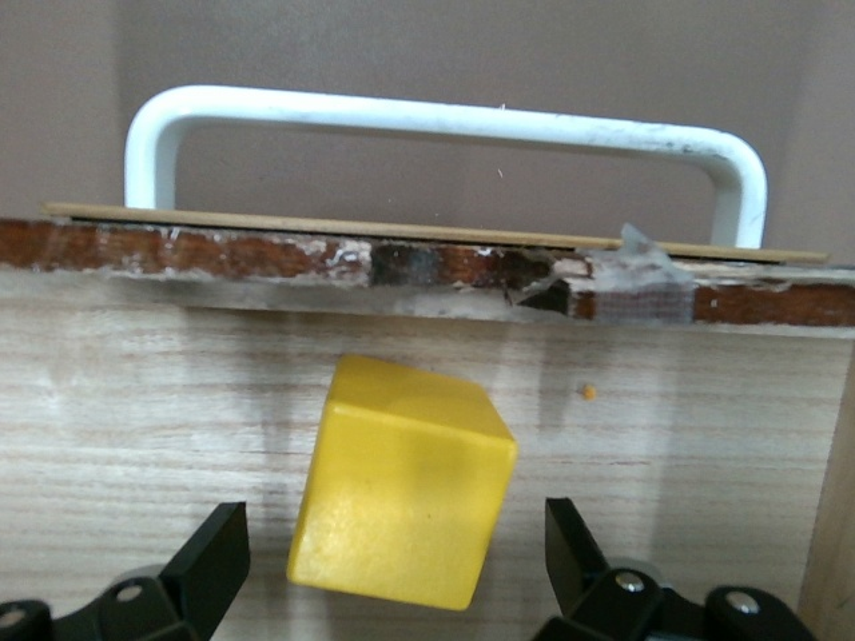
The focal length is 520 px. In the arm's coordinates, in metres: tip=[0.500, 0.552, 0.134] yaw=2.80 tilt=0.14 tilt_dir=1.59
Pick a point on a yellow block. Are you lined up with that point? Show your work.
Yellow block: pixel (414, 460)
Where the gripper would land: (396, 510)
Gap right in the image ~ 0.006 m
Gap up in the image ~ 0.035 m
Image right, in the arm's axes = (cos(yaw), sin(yaw)) = (cos(2.80), sin(2.80)) = (-0.942, 0.335)
Image up, in the arm's axes = (-sin(yaw), cos(yaw)) = (-0.335, -0.942)
Move = gap right * image right + gap up * image up = 0.006 * (-0.942, 0.335) + 0.035 * (-0.335, -0.942) = (-0.017, -0.031) m
New position = tip + move = (0.500, 0.552) + (-0.017, -0.031) = (0.483, 0.521) m
Distance to move = sqrt((-0.017)**2 + (-0.031)**2) = 0.035 m
Lined up (within 0.02 m)? 0.035 >= 0.02, so no
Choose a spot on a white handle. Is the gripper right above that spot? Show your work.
White handle: pixel (177, 110)
Where the gripper would land: (396, 510)
Gap right in the image ~ -0.049 m
Gap up in the image ~ 0.118 m
Image right, in the arm's axes = (cos(yaw), sin(yaw)) = (cos(2.80), sin(2.80)) = (-0.942, 0.335)
Image up, in the arm's axes = (-sin(yaw), cos(yaw)) = (-0.335, -0.942)
Move = gap right * image right + gap up * image up = -0.049 * (-0.942, 0.335) + 0.118 * (-0.335, -0.942) = (0.007, -0.128) m
New position = tip + move = (0.500, 0.552) + (0.007, -0.128) = (0.507, 0.424) m
Distance to move = sqrt(0.007**2 + (-0.128)**2) = 0.128 m
Lined up (within 0.02 m)? 0.128 >= 0.02, so no
